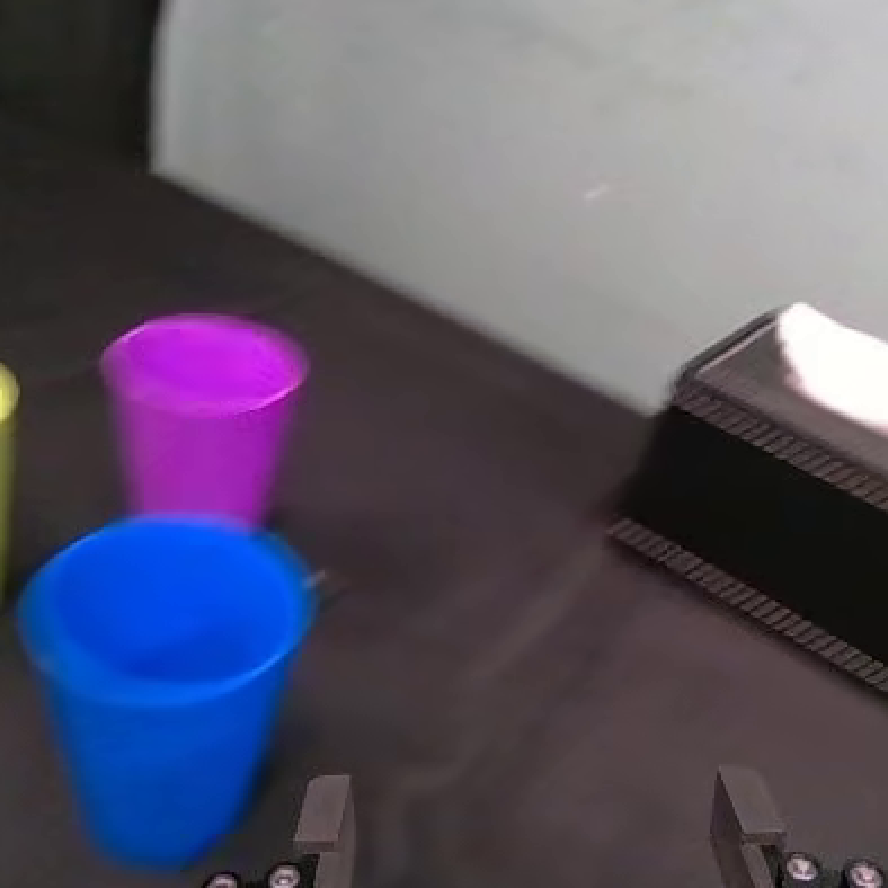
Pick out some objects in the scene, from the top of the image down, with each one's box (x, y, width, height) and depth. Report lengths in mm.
- purple plastic cup: [101, 313, 208, 212], 306 mm
- blue plastic cup: [20, 518, 293, 350], 263 mm

